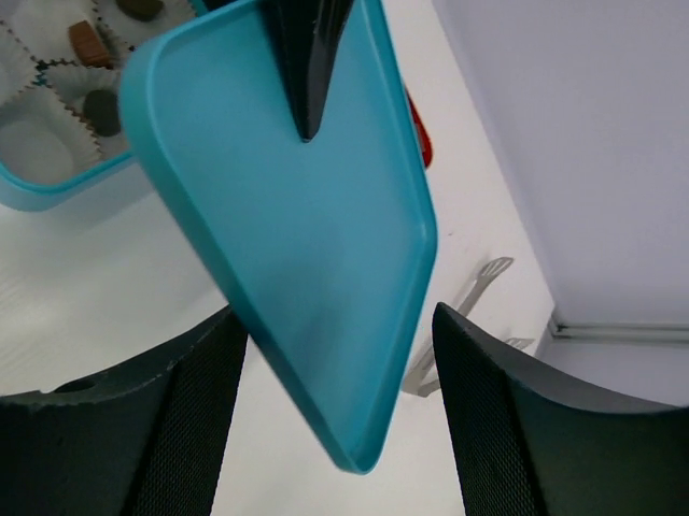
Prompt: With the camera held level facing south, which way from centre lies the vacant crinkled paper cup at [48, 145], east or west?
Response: East.

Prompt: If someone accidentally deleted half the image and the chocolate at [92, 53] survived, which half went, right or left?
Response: Right.

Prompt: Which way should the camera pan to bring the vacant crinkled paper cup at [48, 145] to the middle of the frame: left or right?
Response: Left.

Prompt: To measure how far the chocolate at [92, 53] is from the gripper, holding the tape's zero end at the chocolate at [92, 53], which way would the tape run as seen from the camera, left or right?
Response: Right.

